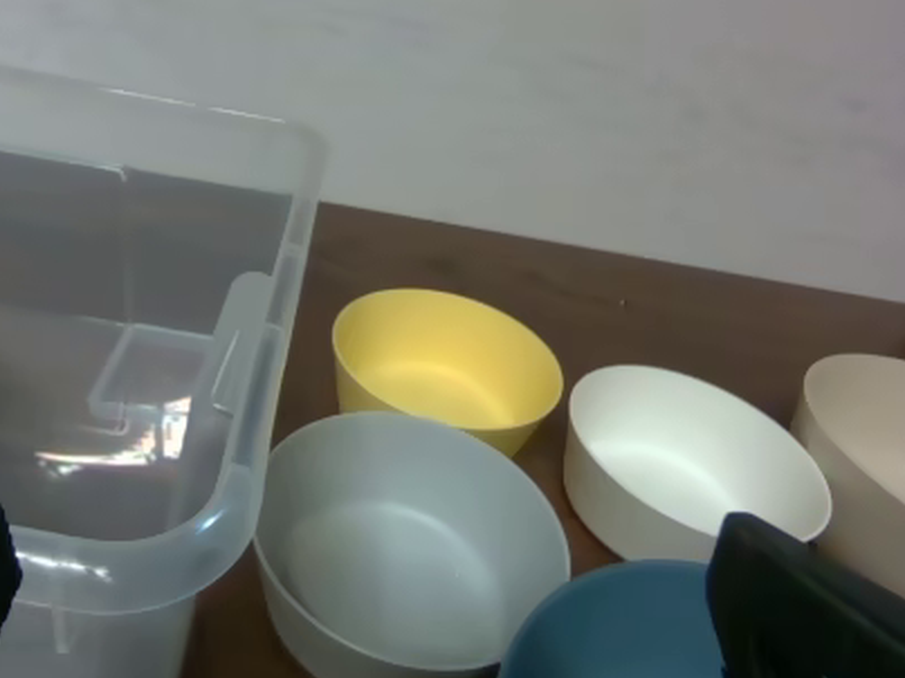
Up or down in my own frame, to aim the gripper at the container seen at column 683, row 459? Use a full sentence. In the gripper's frame, pointing straight at the container seen at column 683, row 459 requires the gripper to move down.
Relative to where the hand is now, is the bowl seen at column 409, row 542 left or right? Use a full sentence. With respect to the fingers, the bowl seen at column 409, row 542 is located on the right.
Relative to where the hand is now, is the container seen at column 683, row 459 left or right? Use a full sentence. With respect to the fingers, the container seen at column 683, row 459 is located on the right.
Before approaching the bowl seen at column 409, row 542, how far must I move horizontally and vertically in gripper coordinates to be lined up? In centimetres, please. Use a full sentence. The in-plane displacement from the gripper axis to the bowl seen at column 409, row 542 amounts to 2.4 cm right and 15.2 cm down.
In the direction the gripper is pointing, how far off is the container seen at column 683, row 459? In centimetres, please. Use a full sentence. The along-axis distance from the fingertips to the container seen at column 683, row 459 works out to 24.4 cm.
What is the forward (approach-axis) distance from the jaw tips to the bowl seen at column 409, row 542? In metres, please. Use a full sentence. Depth-wise, along the approach, the bowl seen at column 409, row 542 lies in front of the fingers by 0.168 m.
